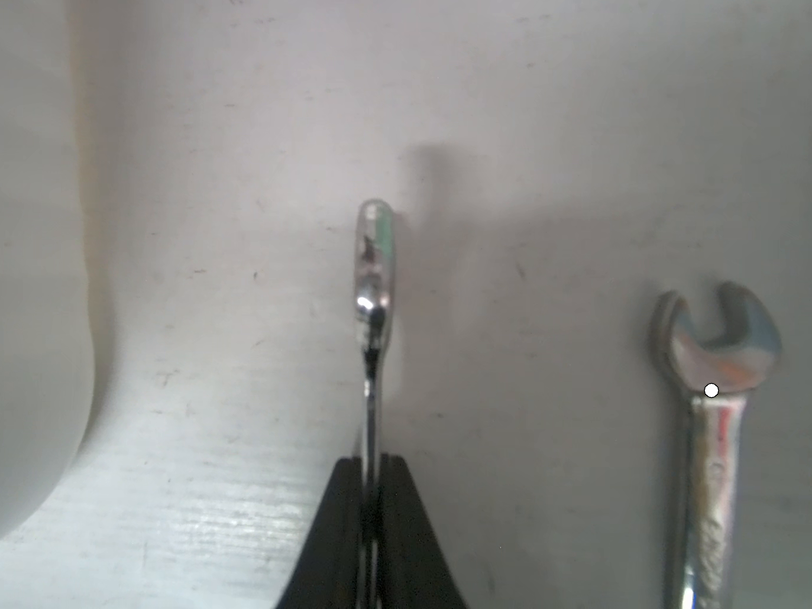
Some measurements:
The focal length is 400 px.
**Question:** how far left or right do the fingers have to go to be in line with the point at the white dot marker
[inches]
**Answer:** 2.9 inches right

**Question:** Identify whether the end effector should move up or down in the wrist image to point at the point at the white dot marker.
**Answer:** up

